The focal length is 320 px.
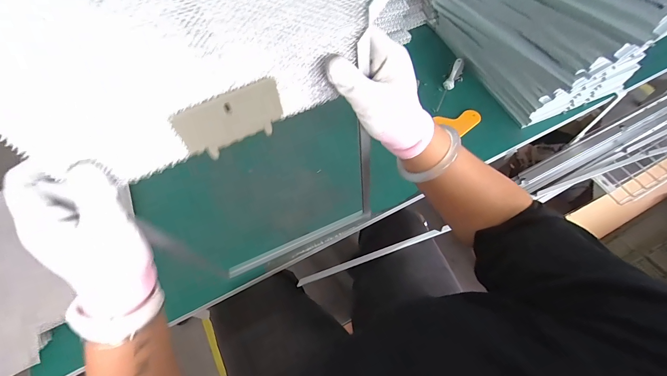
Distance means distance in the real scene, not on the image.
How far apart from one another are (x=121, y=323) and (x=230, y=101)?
20.9cm

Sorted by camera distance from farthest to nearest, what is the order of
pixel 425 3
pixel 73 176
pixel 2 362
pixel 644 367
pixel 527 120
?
pixel 425 3 > pixel 527 120 > pixel 2 362 > pixel 73 176 > pixel 644 367

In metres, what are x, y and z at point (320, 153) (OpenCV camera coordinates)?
(-0.027, -0.074, 0.687)

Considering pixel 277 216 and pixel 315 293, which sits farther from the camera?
pixel 315 293

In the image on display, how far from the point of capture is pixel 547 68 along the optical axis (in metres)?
0.56

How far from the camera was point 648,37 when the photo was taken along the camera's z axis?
1.406 feet

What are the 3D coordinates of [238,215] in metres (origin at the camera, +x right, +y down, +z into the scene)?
(-0.220, 0.064, 0.741)

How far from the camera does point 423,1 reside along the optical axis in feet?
2.61

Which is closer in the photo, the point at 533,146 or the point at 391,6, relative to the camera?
the point at 391,6

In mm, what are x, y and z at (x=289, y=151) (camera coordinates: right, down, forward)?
(-96, -80, 710)

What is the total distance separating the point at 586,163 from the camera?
39.43 inches

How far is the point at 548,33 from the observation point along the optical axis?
1.773ft

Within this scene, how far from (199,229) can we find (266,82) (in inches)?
22.13

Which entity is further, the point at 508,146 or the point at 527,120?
the point at 508,146

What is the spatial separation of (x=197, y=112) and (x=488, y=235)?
33.2 centimetres

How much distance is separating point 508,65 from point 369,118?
19.83 inches

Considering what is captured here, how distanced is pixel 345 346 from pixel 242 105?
0.27 metres

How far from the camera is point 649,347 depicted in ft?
0.65

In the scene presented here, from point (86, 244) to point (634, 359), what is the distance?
0.38 meters

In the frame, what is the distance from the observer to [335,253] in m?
1.31

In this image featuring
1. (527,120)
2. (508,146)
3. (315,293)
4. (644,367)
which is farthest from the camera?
(315,293)

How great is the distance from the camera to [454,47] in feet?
2.50

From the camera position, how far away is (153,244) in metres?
0.69
